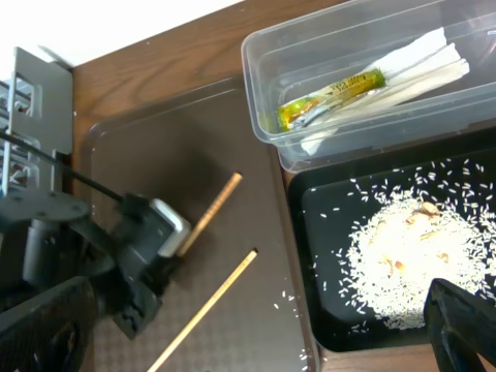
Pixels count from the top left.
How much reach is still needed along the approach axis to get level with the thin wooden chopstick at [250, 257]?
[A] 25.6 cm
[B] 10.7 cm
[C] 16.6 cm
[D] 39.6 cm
[A]
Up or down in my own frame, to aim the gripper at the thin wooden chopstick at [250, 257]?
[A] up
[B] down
[B]
